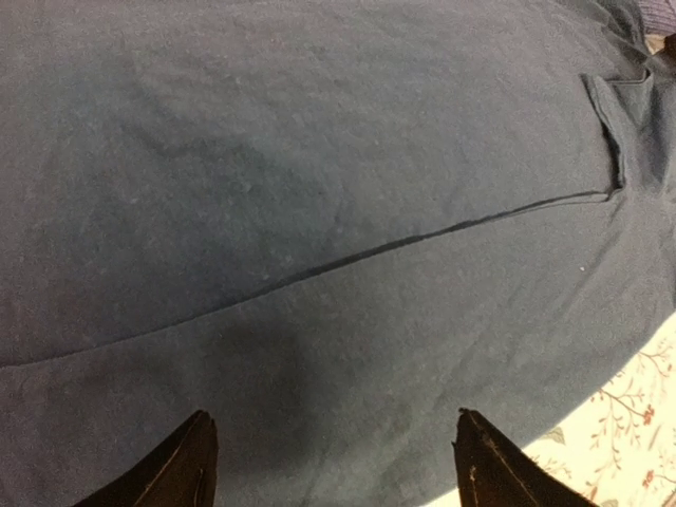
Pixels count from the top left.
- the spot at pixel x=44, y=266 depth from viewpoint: 5 in.
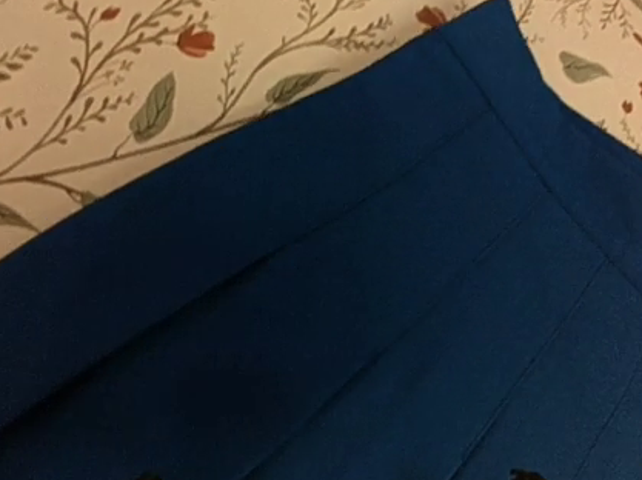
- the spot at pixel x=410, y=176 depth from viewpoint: 7 in.
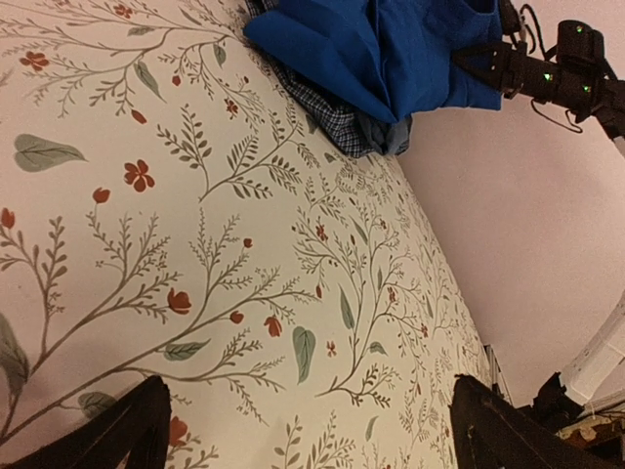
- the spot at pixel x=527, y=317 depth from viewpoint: 23 in.
